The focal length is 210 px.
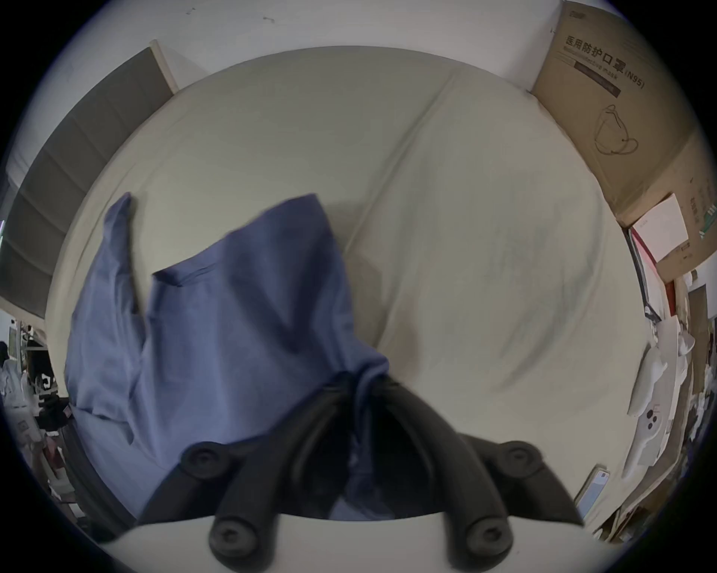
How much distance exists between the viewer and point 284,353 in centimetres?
10.7

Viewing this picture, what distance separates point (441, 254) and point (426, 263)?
13 mm

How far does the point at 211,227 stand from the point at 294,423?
0.155 metres

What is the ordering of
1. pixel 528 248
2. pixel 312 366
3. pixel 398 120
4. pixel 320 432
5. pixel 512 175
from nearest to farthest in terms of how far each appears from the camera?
pixel 320 432 < pixel 312 366 < pixel 528 248 < pixel 512 175 < pixel 398 120

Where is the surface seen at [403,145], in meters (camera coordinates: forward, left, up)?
(0.164, -0.041, 0.130)

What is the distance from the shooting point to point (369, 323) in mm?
117

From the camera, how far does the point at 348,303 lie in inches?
4.56

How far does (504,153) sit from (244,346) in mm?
302

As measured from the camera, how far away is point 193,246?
135 mm

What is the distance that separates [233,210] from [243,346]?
0.351 ft

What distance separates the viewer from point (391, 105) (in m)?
0.193

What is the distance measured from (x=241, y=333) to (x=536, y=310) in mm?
196

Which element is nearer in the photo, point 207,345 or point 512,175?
point 207,345

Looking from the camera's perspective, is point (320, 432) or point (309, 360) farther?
point (309, 360)

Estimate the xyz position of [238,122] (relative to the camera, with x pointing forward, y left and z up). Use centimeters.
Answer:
(19.4, 15.9, 21.9)

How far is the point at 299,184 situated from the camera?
5.87 inches

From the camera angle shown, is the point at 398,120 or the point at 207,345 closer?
the point at 207,345

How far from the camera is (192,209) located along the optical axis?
148 mm

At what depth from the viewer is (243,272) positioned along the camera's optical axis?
11.6cm

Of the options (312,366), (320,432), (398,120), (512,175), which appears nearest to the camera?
(320,432)

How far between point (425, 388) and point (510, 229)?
13.6 centimetres

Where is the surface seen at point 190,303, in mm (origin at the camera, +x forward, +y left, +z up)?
(120, 120, -12)

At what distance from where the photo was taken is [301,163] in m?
0.157
